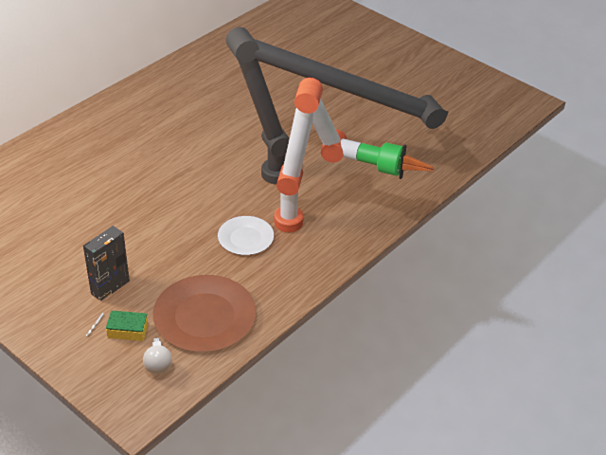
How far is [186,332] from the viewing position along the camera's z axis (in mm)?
2407

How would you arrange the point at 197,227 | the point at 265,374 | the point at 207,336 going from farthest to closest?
the point at 265,374 > the point at 197,227 > the point at 207,336

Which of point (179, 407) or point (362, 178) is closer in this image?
point (179, 407)

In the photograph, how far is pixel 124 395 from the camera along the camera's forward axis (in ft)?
7.448

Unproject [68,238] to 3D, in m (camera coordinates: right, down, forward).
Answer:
(-0.613, 0.028, 2.634)

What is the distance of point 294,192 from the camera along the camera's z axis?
2.581 meters

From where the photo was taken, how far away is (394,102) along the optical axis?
102.29 inches

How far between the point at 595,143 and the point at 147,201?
2.063m

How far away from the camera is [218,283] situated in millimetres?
2515

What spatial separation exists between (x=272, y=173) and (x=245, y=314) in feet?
1.657

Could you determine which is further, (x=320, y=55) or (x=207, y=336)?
(x=320, y=55)

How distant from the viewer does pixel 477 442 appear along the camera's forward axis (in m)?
2.970

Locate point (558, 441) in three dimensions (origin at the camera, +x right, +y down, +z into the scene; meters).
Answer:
(0.755, 0.632, 2.981)

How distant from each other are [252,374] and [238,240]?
64.2 cm

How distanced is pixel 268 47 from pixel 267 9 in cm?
104.4

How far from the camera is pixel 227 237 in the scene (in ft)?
8.676

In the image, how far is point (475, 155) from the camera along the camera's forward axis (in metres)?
2.938

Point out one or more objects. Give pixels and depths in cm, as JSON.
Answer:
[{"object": "plate", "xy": [204, 313], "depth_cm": 245.3}, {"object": "ball", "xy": [157, 359], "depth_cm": 227.3}]
